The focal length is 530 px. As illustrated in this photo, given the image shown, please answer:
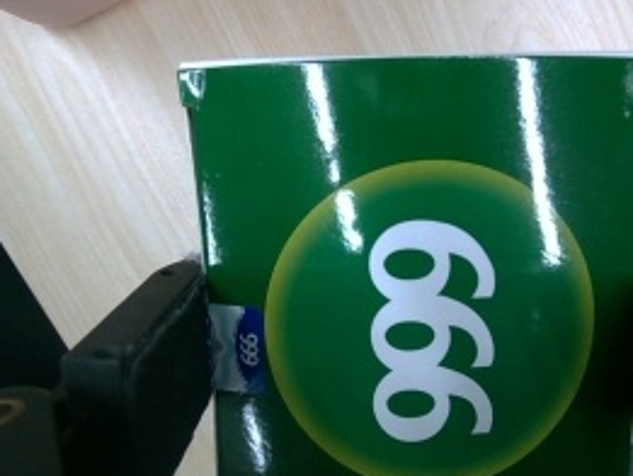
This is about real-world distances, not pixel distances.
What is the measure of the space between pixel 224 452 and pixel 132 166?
7.27 inches

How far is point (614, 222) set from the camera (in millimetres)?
77

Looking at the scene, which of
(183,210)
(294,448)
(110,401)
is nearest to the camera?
(110,401)

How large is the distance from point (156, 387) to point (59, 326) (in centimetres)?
21.2

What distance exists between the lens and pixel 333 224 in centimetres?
8.1

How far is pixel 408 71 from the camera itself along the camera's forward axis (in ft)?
0.249

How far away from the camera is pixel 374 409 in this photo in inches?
3.30

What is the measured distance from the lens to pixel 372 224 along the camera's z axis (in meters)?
0.080

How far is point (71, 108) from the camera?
9.70 inches

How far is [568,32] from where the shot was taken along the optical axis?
0.759 ft

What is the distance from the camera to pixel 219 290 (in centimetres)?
8.7

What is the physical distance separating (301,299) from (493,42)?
198mm

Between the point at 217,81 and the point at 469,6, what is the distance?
19.0cm

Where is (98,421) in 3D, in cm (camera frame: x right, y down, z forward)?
(-2.7, 2.3, 6.8)

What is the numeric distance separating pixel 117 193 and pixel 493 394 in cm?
21.1

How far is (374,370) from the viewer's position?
0.083 meters

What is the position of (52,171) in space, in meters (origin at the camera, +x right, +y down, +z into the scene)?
(-0.118, -0.030, 0.250)

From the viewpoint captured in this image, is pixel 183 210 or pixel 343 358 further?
pixel 183 210

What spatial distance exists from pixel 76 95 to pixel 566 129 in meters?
0.227

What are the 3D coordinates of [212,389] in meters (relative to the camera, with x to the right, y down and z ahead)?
(-0.018, 0.026, 0.092)

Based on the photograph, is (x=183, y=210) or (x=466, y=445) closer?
(x=466, y=445)

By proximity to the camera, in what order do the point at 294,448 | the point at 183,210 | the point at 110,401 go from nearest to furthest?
the point at 110,401
the point at 294,448
the point at 183,210
